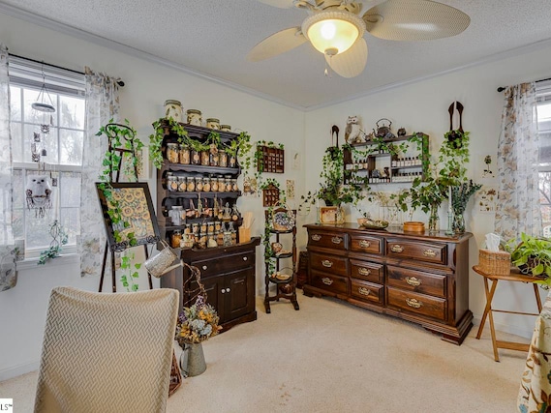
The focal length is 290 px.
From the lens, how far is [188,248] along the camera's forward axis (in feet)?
8.53

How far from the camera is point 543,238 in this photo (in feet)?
7.76

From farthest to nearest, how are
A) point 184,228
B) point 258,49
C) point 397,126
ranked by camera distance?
point 397,126, point 184,228, point 258,49

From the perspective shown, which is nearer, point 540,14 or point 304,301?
point 540,14

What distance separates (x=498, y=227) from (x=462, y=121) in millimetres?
1135

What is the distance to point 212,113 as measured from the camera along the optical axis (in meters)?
3.28

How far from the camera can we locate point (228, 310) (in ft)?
9.26

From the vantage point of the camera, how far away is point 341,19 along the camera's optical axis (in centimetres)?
136

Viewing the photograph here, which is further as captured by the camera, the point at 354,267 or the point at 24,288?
the point at 354,267

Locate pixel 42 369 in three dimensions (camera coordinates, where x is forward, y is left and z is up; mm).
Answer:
(1115, 883, -620)

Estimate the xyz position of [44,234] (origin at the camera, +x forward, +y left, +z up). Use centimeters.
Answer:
(230, 181, -22)

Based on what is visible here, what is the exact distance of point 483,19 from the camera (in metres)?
2.16

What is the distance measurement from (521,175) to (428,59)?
1.37 m

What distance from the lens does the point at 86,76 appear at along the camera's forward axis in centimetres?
236

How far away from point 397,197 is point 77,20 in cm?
345

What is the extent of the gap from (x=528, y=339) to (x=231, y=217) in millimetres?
2990

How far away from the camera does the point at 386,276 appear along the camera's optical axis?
9.85ft

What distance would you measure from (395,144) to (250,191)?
183cm

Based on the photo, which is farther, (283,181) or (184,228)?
(283,181)

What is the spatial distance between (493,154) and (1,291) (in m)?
4.24

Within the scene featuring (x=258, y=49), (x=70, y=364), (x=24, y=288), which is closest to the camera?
(x=70, y=364)

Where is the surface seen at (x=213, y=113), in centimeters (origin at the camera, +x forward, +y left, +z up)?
(328, 69, 104)

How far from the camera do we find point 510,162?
265 cm
